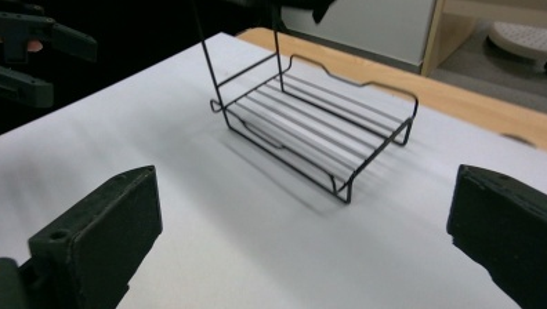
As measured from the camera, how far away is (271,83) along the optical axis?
0.476 m

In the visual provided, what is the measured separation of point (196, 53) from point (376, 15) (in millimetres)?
1172

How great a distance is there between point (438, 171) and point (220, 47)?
46.3 centimetres

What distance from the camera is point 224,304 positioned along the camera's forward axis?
24.4 centimetres

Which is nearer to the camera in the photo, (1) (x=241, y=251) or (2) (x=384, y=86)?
(1) (x=241, y=251)

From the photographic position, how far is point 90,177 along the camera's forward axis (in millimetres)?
374

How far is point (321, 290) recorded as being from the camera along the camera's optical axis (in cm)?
24.2

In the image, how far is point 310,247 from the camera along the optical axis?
0.270 metres

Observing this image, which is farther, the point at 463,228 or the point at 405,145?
the point at 405,145

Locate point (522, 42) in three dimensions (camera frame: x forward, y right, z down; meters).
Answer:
(1.404, 1.183, -0.535)

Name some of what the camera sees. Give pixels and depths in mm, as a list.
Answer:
- rack (315,119): 398 mm

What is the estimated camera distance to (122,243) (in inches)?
2.78

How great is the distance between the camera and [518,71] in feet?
4.685

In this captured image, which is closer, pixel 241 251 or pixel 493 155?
pixel 241 251

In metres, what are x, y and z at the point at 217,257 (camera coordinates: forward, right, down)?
(0.275, -0.051, 0.094)

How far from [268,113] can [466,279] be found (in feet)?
0.951

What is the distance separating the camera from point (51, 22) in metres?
0.296

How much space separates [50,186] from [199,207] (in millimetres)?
206
